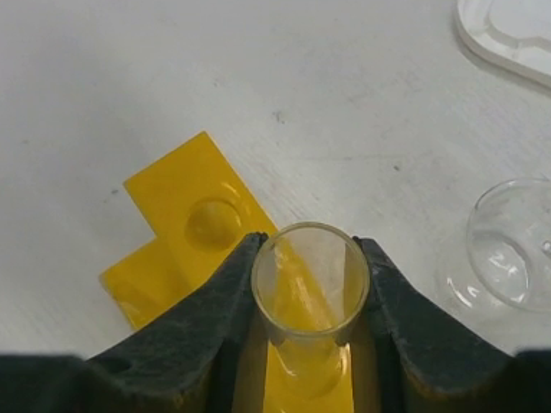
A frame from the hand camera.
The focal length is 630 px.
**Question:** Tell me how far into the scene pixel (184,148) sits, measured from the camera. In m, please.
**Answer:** It's about 0.250 m away.

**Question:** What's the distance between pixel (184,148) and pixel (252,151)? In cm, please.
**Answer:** Approximately 9.9 cm.

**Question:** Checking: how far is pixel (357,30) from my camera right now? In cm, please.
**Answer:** Pixel (357,30) sits about 36.6 cm away.

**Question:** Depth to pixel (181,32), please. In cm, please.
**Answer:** Approximately 37.0 cm.

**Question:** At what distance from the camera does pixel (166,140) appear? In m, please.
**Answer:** That's 0.350 m.

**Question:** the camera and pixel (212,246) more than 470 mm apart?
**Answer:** no

